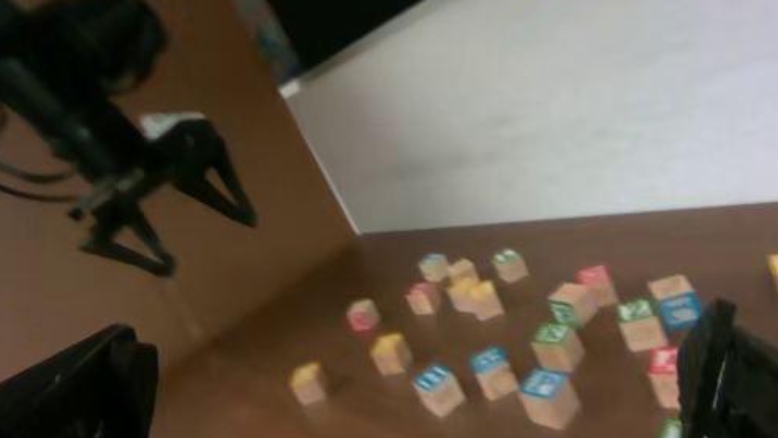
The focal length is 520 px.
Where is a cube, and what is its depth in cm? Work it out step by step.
Location: (549, 399)
Edges: (525, 409), (573, 389)
Size in the image = sqrt((573 - 525)^2 + (409 - 389)^2) = 52 px
True size: about 4.2 cm
Distance from the camera = focal length * true size / size in the image = 520 * 4.2 / 52 = 42.0 cm
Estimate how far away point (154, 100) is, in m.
1.000
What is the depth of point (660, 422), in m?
0.363
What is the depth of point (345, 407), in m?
0.555
